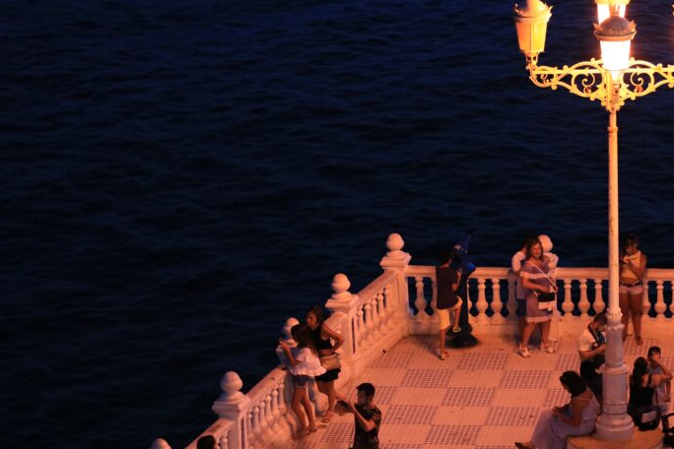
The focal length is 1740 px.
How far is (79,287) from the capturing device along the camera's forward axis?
1538 inches

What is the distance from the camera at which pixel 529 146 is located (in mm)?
46054

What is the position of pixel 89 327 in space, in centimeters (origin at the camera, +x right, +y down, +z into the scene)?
(-527, 219, 3721)

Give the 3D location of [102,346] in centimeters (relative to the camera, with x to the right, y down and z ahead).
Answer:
(-486, 253, 3632)

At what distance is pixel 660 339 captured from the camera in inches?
898

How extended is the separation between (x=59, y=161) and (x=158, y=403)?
46.4 feet

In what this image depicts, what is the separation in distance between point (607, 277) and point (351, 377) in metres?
3.75

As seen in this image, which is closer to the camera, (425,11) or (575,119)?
(575,119)

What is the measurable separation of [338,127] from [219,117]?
353 cm

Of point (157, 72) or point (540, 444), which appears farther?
point (157, 72)

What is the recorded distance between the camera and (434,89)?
51035 mm

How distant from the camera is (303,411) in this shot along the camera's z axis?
20.6m

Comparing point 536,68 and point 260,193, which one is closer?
point 536,68

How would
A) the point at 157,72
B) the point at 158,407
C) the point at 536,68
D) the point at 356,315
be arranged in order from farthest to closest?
the point at 157,72 > the point at 158,407 > the point at 356,315 > the point at 536,68

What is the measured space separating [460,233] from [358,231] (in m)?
2.56

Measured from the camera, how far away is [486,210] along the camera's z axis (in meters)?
42.0

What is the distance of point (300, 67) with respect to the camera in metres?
53.1

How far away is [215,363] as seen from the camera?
35.3 metres

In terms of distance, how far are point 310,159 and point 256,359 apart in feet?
37.2

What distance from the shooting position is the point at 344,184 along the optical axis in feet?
145

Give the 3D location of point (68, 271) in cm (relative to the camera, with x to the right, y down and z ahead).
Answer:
(-613, 107, 3999)

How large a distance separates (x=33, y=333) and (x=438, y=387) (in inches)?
667

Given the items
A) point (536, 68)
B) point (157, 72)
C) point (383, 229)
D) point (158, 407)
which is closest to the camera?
point (536, 68)
